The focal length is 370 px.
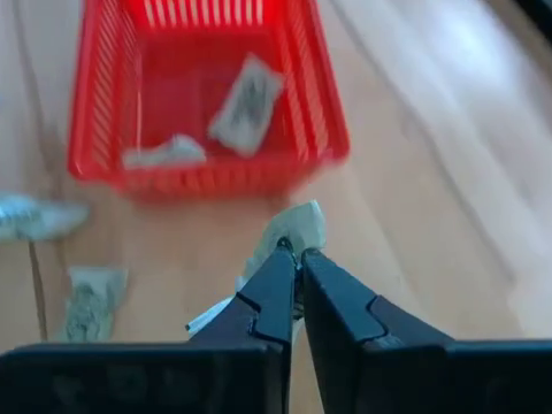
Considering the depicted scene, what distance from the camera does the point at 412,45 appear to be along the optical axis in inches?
10.31

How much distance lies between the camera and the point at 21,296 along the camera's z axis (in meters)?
0.174

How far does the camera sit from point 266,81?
22.1 cm

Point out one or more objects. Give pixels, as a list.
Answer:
- red basket (205,155)

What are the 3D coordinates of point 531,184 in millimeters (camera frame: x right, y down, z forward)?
(153, -13, 225)

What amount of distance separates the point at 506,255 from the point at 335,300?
6.81 inches

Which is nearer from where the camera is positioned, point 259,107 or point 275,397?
point 275,397

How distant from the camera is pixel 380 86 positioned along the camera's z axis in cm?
24.5

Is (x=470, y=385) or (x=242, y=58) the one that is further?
(x=242, y=58)

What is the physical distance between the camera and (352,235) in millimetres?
202

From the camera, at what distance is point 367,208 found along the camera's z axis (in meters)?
0.209

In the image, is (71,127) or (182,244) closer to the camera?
(71,127)

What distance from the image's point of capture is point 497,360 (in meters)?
0.035

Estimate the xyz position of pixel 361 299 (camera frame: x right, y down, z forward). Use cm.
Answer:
(1.7, 1.8, 7.5)

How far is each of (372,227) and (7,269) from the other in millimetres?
186

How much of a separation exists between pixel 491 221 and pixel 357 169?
8.1 cm

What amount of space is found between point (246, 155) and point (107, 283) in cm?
9.6

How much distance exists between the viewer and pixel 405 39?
0.864 feet
